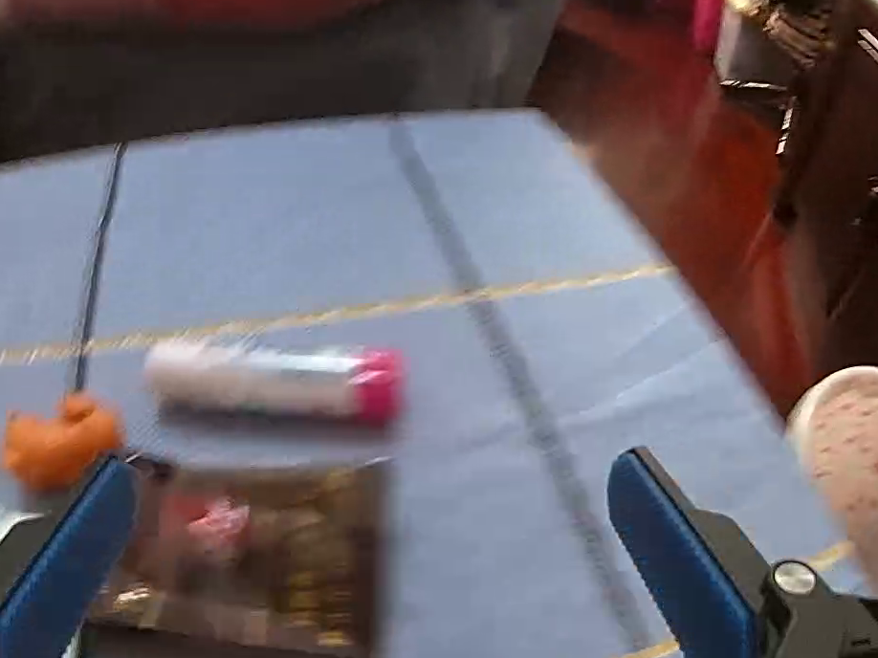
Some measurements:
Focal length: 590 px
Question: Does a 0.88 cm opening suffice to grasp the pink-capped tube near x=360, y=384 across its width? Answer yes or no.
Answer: No.

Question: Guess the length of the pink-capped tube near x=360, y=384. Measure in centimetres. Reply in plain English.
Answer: The estimated length of the pink-capped tube near x=360, y=384 is 8.8 cm.

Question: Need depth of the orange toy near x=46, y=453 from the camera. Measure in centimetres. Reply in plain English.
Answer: The camera sees the orange toy near x=46, y=453 at a depth of 16.6 cm.

